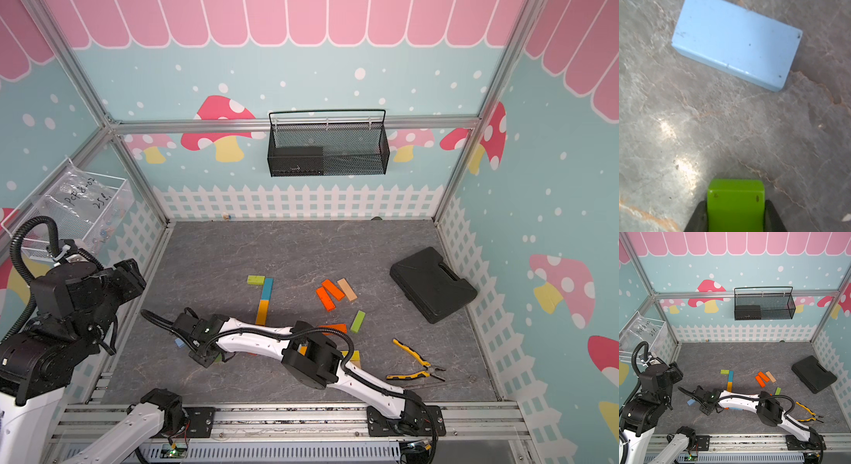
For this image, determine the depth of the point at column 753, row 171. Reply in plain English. The point at column 753, row 171 sits about 3.9 inches away.
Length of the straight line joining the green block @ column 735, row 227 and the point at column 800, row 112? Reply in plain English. Somewhere around 2.7 inches.
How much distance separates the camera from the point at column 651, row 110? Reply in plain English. Somewhere near 3.9 inches.
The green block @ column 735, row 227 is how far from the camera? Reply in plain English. That's 3.3 inches.
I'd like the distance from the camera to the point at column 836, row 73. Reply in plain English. About 3.8 inches from the camera.
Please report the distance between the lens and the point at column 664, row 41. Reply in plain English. It's 3.9 inches away.
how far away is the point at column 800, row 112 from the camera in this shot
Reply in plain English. 3.8 inches.
